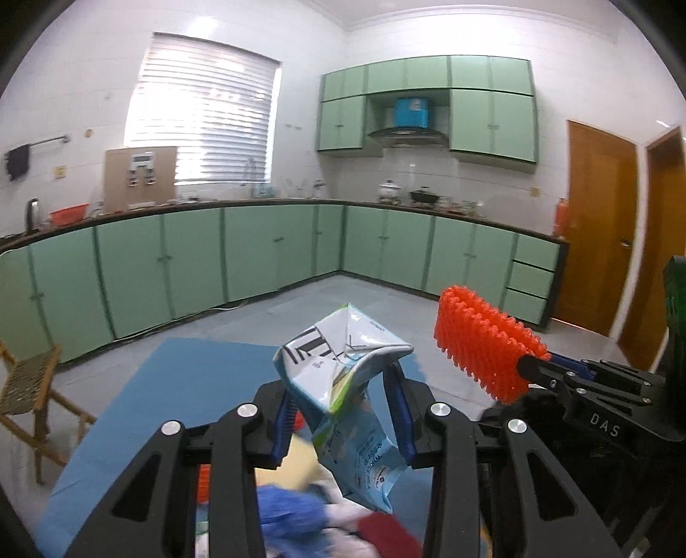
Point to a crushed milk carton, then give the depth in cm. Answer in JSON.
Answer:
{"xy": [343, 386], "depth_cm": 7.9}

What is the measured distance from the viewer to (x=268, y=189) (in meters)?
2.306

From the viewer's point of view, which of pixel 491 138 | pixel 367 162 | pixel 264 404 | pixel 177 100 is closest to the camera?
pixel 264 404

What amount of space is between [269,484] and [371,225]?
241.0cm

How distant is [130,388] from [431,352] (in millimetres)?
1449

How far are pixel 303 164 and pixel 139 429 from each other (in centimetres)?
282.7

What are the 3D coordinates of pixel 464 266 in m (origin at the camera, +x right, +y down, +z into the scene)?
(1.001, -0.215, 2.003)

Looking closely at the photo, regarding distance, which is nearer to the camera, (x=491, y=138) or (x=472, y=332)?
(x=472, y=332)

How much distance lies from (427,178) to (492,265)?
3.906 feet

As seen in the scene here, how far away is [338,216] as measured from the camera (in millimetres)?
2525

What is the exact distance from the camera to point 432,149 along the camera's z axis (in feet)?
7.653

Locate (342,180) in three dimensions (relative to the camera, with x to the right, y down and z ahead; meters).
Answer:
(-0.010, -1.394, 3.052)

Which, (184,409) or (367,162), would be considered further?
(367,162)

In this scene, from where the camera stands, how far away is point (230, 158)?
1921mm

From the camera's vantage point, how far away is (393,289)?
7.977 ft

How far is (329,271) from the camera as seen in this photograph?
2626 mm

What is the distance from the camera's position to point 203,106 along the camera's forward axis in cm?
152.1

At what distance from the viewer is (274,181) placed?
236.5 cm
